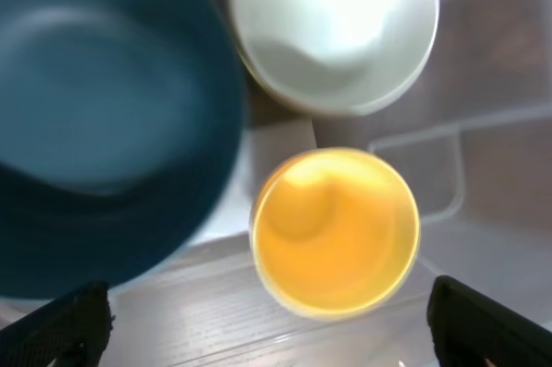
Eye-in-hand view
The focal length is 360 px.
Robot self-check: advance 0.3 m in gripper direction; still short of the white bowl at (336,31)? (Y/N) N.
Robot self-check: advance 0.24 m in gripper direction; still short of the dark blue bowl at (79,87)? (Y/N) N.
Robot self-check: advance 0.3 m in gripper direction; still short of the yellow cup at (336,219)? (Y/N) N.
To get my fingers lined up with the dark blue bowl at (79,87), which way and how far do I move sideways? Just about 0.11 m left.
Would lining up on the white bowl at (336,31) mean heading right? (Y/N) Y.
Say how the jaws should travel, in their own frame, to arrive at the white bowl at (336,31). Go 0.05 m right, 0.05 m up and 0.19 m forward.
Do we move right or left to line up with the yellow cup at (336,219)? Pretty sure it's right.
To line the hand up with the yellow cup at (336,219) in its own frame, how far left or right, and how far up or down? Shift 0.05 m right and 0.05 m down.
